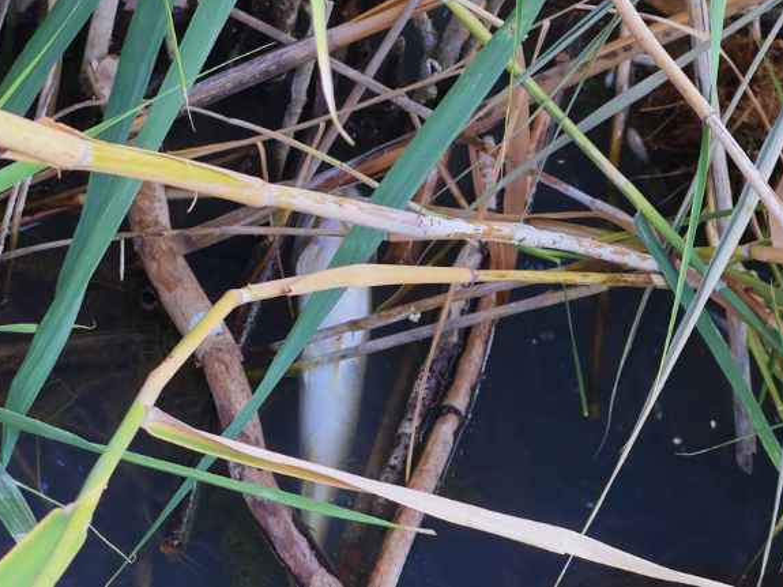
The nearer to the camera, of point [151, 18] and the broken reed stalk near [204, 330], is the broken reed stalk near [204, 330].
From the lens, point [7, 132] is about 28.7 cm away.
